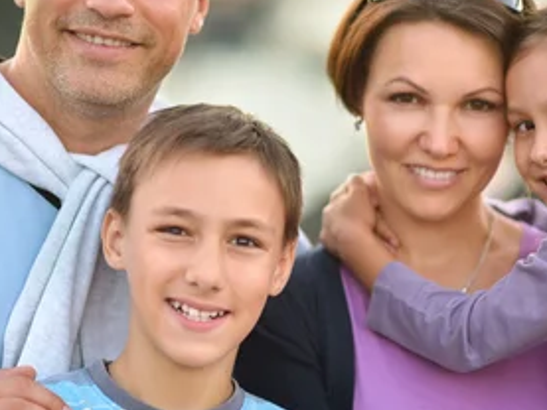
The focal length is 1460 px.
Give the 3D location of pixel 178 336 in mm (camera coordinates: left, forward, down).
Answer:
(169, 2611, 234)

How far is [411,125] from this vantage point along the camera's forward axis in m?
3.01

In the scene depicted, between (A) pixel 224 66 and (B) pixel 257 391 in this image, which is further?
(A) pixel 224 66

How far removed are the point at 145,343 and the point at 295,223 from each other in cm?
39

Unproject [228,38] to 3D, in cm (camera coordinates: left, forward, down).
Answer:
(71, 2275, -261)

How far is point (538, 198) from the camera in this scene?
11.1 ft

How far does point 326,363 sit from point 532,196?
881 millimetres

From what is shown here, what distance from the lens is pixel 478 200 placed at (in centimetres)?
325

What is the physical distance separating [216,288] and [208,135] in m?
0.30

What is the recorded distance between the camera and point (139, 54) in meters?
3.09

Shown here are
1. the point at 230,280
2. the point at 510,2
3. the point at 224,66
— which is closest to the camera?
the point at 230,280

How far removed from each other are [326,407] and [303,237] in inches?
23.9

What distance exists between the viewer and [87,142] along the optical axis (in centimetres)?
314

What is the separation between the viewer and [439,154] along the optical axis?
2.98 m

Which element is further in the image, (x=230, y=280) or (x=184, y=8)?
(x=184, y=8)

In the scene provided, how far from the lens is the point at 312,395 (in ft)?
9.49

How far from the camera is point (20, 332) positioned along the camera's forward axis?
9.24 feet

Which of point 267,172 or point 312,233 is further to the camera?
point 312,233

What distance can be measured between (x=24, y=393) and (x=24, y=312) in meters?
0.31

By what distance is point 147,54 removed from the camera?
310 centimetres

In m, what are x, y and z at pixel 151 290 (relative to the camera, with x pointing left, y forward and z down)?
(0.22, 2.64, 0.15)

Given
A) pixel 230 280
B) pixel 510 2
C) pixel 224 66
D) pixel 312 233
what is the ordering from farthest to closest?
pixel 224 66 > pixel 312 233 > pixel 510 2 > pixel 230 280

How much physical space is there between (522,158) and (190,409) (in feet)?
2.97
